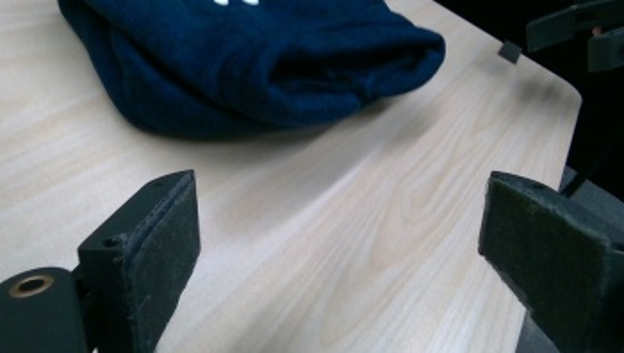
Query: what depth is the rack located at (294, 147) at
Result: I don't see a rack.
Query: From where this photo was taken, how far away is the garment located at (259, 54)?
Result: Around 0.155 m
Query: i need the depth for the spot at (303, 291)
Result: Around 0.159 m
